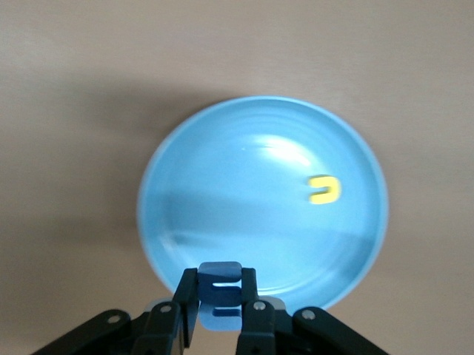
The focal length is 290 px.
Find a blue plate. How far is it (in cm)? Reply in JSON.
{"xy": [265, 184], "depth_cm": 24.3}
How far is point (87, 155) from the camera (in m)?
0.240
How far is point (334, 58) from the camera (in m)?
0.225
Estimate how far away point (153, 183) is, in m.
0.224
